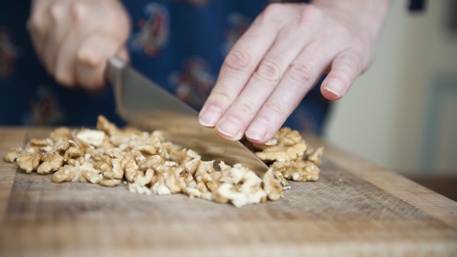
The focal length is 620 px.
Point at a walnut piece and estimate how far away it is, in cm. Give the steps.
Pixel: (282, 146)
Edges: (255, 153), (304, 141)
Span in pixels = √((304 − 255)² + (153 − 141)²) = 50 px
Physical span ≈ 3.4 cm
Distance = focal length × physical span ÷ span in pixels = 620 × 3.4 ÷ 50 = 42.2 cm
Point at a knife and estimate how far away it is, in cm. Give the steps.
Pixel: (171, 118)
Edges: (105, 74), (262, 174)
Span in pixels = √((262 − 105)² + (174 − 74)²) = 186 px
Physical span ≈ 13.7 cm
Distance = focal length × physical span ÷ span in pixels = 620 × 13.7 ÷ 186 = 45.7 cm
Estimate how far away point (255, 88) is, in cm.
41.4
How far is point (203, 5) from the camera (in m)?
0.57
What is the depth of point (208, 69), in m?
0.59
